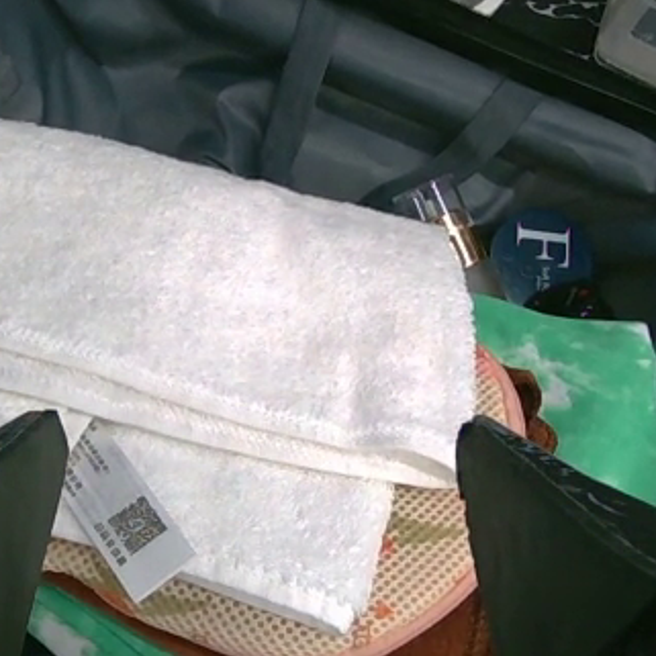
What's the horizontal offset of the small bottle at x=448, y=213 from the tool tip in this view? Give it in m. Roughly is fine. Use signs: + is left. -0.10
How far does the small bottle at x=448, y=213 lie from the point of view of this shot? Give it in m. Roughly is fine. 0.43
Along the approach axis only, how far from the fingertips to the white towel at x=80, y=274? Give it in m. Roughly is fine. 0.13
Relative to the hand, does the white towel at x=80, y=274 fall on the left or right? left
